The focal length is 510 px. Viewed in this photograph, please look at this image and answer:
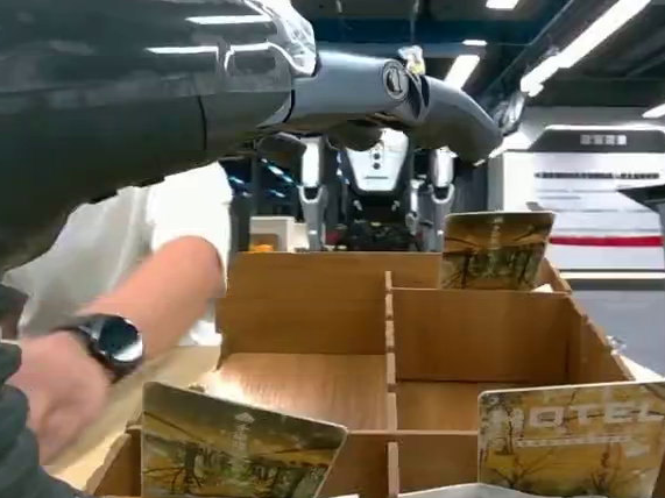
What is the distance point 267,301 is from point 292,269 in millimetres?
26

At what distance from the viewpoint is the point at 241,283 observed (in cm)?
31.2

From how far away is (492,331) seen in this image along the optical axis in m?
0.271

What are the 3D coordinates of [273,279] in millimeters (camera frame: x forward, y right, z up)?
(310, -36, -19)

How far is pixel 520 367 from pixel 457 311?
0.048m

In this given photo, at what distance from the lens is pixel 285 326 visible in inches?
12.40

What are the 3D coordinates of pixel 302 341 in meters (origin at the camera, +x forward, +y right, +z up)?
(0.316, -0.019, -0.058)

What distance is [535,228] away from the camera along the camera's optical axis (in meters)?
0.251

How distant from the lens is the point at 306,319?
1.027 feet

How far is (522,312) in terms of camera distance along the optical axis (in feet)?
0.879

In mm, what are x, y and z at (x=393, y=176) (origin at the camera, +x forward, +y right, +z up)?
(2066, 249, 295)

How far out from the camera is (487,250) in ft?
0.851

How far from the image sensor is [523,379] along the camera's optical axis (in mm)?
275

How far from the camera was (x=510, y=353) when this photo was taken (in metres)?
0.273
